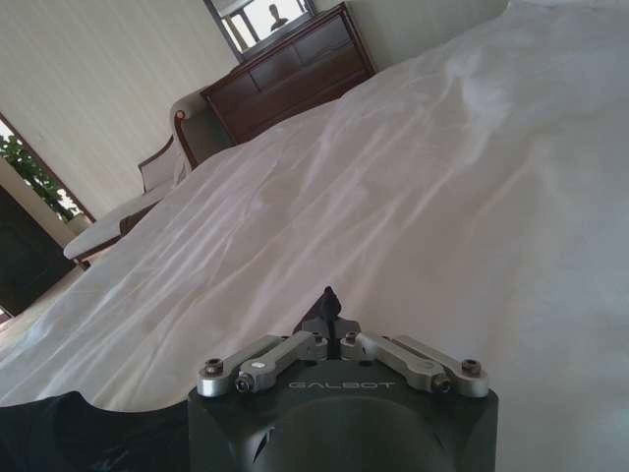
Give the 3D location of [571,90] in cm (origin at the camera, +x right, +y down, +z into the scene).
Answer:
(27.9, -15.9, 40.7)

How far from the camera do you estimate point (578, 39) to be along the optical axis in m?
0.51

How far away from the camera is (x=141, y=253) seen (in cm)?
80.8

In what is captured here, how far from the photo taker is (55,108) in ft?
11.52

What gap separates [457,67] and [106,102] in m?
3.52

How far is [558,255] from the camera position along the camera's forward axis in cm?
25.3

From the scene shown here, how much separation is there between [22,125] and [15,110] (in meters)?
0.14

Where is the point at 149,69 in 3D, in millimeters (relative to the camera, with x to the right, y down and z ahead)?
(-1346, -1429, 3209)

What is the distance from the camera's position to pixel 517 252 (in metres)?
0.27

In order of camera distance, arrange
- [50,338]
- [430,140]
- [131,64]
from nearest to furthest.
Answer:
[430,140] → [50,338] → [131,64]

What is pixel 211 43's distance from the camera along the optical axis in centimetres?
303.0

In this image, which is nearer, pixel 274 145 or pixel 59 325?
pixel 59 325

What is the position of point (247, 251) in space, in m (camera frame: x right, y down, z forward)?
(-0.084, 0.016, 0.517)

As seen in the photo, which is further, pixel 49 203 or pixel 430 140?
pixel 49 203

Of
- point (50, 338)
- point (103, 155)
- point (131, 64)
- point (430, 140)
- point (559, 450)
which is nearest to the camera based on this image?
point (559, 450)

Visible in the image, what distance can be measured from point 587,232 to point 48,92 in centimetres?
428.2

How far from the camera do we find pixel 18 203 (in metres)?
4.24

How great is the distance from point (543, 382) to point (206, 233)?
56.3 cm

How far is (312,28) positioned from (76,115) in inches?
95.68

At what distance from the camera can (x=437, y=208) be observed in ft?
1.17

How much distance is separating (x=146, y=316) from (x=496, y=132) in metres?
0.48

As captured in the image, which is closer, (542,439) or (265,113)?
(542,439)

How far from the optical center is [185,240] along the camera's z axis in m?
0.71
